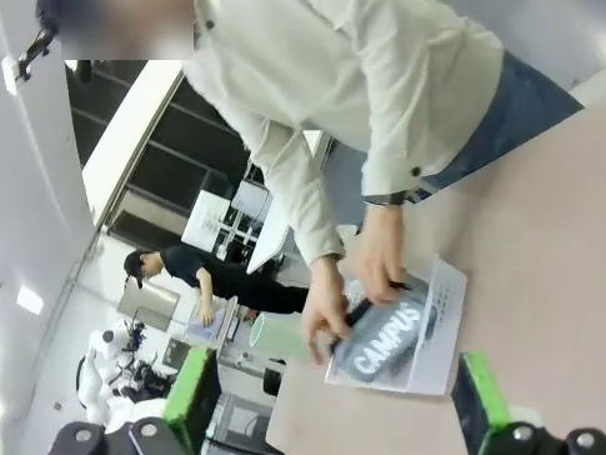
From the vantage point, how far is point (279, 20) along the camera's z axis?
2.217 ft

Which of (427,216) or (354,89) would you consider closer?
(354,89)

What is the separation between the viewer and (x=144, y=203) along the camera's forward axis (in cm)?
504.9

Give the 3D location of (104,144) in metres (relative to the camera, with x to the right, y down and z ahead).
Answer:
(-2.270, -0.947, 4.821)

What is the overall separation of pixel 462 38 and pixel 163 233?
190.16 inches

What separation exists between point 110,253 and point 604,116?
5473 millimetres

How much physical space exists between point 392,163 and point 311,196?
290 mm

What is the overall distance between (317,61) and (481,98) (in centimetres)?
29.7

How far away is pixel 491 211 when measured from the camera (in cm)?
76.5

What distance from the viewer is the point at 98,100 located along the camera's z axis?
470.7 cm

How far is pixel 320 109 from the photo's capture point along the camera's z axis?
0.786 m

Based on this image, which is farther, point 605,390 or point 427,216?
point 427,216

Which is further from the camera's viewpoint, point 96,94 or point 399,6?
point 96,94

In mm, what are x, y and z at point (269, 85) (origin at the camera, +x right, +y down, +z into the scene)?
(-59, -250, 776)

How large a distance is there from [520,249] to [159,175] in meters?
4.809

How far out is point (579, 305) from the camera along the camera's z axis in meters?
0.482

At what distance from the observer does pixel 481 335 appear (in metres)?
0.674

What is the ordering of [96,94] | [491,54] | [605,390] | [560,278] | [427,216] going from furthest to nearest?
1. [96,94]
2. [427,216]
3. [491,54]
4. [560,278]
5. [605,390]

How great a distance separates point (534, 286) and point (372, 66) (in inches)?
15.61

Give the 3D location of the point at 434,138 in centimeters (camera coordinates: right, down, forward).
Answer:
(24.0, -16.3, 80.0)

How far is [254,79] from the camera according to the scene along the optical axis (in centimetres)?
77.5

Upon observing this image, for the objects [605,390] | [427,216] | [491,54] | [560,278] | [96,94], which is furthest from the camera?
[96,94]

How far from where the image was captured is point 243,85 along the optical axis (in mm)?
796
